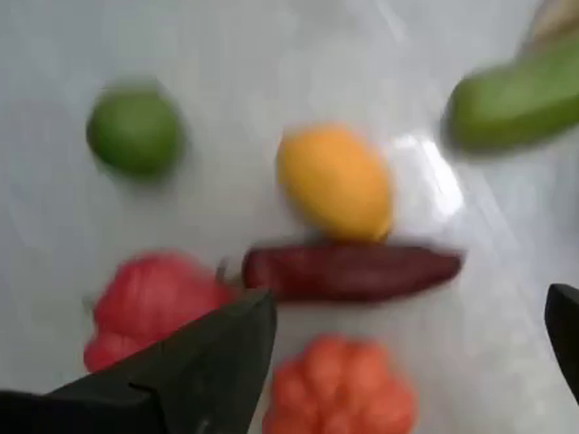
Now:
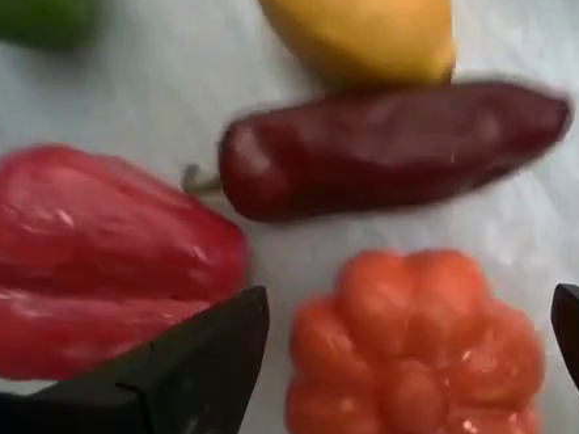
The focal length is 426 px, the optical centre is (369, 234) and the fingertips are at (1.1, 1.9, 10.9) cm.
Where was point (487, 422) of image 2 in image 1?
out of view
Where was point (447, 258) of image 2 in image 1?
[369, 349]
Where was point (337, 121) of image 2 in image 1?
[316, 259]
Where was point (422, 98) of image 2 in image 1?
[367, 252]
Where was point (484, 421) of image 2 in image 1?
out of view
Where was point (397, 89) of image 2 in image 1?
[353, 244]
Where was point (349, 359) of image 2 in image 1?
[302, 402]
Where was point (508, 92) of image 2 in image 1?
[420, 253]
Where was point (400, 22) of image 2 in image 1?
[360, 205]
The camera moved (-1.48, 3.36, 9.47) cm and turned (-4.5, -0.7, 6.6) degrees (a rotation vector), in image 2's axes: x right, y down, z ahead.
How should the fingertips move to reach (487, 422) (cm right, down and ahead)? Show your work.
Match in image 1: out of view, so can't triangulate
Estimated depth ≈ 10.9 cm
Right of the camera = (x - centre x) × depth / focal length = (487 - 369) × 10.9 / 426 = 3.0 cm
Down from the camera = (y - centre y) × depth / focal length = (422 - 234) × 10.9 / 426 = 4.8 cm
Offset = (right, down, depth) - fingertips = (3.0, 4.8, 10.9) - (1.1, 1.9, 10.9) = (1.9, 2.9, 0.0) cm
Would closing now pinch that exact spot? no
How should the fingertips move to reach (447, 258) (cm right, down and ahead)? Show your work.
Match in image 1: (369, 349)
Lens distortion: small
Without the rotation = (369, 349) rotated by (4.5, 0.7, -6.6) degrees = (385, 313)
Shift in x = 385 - 447 = -62 px
Pixels from centre = 385 - 369 = 16 px
Depth = (focal length × move right - pixels from centre × move ahead) / shift = (426 × (-1.48) - 16 × 9.47) / (-62) = (-630.48 - 151.52) / (-62) = -782 / (-62) = 12.6 cm
Right of the camera = (x - centre x) × depth / focal length = (447 - 369) × 12.6 / 426 = 2.3 cm
Down from the camera = (y - centre y) × depth / focal length = (258 - 234) × 12.6 / 426 = 0.7 cm
Offset = (right, down, depth) - fingertips = (2.3, 0.7, 12.6) - (1.1, 1.9, 10.9) = (1.2, -1.2, 1.7) cm
Would closing now pinch that exact spot? no
